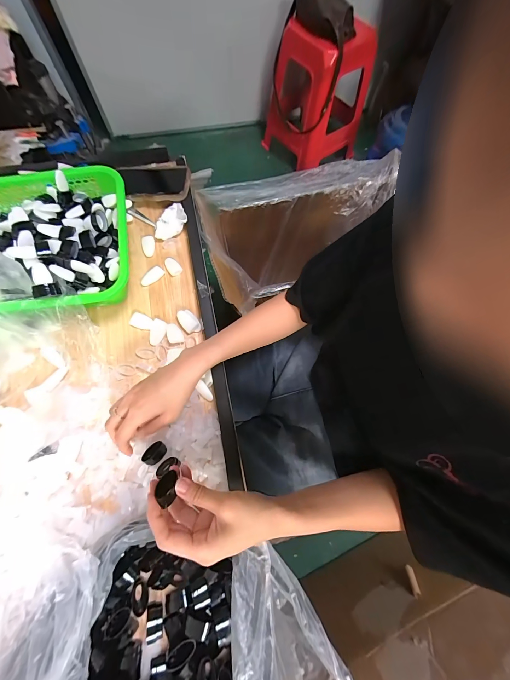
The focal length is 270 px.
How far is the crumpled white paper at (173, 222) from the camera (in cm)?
54.1
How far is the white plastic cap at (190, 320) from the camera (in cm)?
47.2
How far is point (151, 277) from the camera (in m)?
0.51
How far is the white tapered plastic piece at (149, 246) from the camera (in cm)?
54.1
